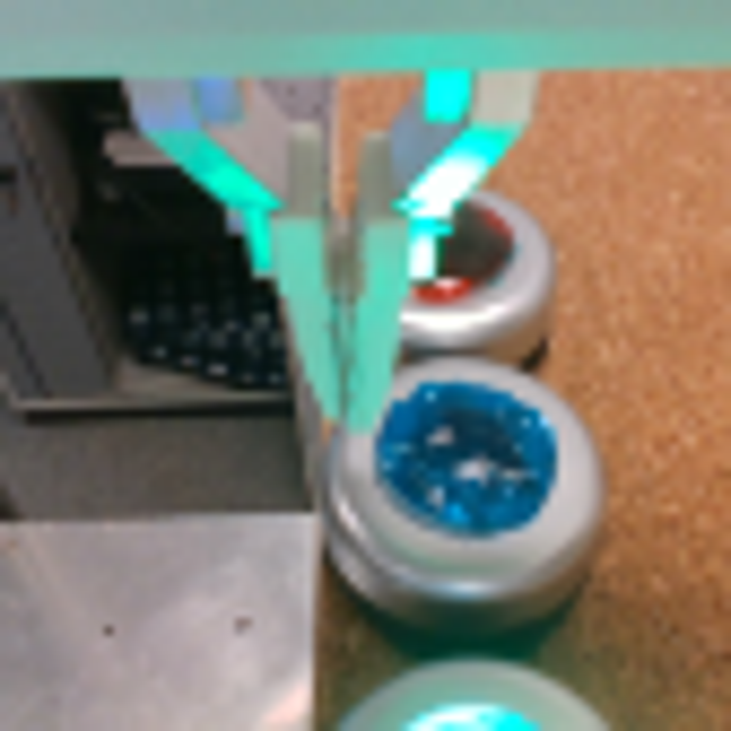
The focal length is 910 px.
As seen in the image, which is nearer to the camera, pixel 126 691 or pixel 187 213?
pixel 126 691

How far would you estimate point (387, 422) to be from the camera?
0.217 m

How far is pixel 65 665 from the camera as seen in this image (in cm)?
67.9

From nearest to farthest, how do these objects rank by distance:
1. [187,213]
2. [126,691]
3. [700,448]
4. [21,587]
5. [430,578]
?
1. [430,578]
2. [700,448]
3. [126,691]
4. [21,587]
5. [187,213]

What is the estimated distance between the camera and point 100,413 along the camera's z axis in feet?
6.357

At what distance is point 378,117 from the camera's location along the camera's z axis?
37.4 cm

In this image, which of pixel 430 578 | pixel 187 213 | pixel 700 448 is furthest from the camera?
pixel 187 213

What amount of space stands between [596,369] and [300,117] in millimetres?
894

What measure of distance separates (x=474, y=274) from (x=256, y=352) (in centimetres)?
161.1

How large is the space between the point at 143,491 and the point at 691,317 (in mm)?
1626

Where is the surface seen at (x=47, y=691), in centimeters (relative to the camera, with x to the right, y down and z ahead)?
(-23.5, 23.5, 66.7)

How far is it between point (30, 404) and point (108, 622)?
1261 millimetres

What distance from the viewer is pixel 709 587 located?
0.233 m

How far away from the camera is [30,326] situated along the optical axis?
170.4cm

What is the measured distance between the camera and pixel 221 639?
2.248 feet

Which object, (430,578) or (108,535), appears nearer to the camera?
(430,578)

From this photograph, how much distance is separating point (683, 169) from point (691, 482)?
141 mm

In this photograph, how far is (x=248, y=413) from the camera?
1.921m

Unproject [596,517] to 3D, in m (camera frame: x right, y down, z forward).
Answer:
(0.050, 0.034, 0.209)

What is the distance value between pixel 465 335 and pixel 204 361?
164.0 centimetres

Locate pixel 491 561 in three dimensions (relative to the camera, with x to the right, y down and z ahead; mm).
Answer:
(25, 42, 199)

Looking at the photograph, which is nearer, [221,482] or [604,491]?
[604,491]

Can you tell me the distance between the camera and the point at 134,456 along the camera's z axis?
1858mm
